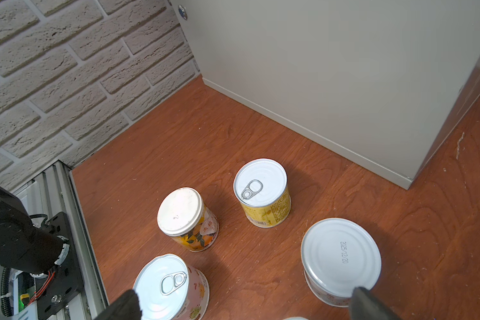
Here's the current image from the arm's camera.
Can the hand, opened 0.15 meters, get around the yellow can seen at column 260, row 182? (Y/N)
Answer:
Y
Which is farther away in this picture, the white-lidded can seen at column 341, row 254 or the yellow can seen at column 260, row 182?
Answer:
the yellow can
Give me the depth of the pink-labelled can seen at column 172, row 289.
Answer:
0.249 meters
